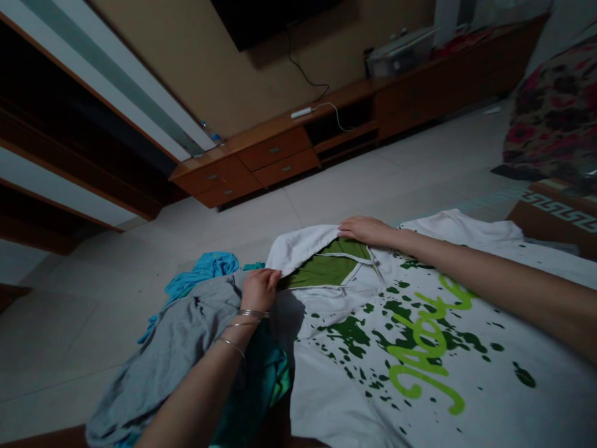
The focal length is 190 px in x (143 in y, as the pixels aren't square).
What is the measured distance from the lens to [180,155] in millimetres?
1620

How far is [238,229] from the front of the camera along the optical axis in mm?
1491

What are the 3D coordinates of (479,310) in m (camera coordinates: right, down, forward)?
(0.267, 0.169, 0.270)

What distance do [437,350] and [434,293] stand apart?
0.10 meters

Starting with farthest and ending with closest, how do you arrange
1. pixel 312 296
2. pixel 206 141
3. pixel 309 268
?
pixel 206 141, pixel 309 268, pixel 312 296

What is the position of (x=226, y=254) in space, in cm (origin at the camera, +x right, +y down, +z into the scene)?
(-20.7, 11.9, 56.6)

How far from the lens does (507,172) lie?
2.838 ft

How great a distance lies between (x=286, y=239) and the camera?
49.4cm

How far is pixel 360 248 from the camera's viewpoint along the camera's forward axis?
420mm

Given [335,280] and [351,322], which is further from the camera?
[335,280]

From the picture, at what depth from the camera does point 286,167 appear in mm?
1459

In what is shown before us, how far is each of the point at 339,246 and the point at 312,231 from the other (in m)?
0.09

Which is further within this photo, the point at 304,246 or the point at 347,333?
the point at 304,246

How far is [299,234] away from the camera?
1.653 ft

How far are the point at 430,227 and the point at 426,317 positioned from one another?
22.9cm

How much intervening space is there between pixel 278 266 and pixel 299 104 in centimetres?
163.1

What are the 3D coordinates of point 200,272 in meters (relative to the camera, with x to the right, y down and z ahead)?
(-0.280, 0.183, 0.556)

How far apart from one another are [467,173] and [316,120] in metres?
0.99

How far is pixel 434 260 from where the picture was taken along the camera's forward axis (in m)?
0.27

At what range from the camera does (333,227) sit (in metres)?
0.50

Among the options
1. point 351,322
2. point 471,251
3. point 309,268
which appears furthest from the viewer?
point 309,268

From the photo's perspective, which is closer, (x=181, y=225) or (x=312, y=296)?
(x=312, y=296)

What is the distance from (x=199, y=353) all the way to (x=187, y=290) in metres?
0.24
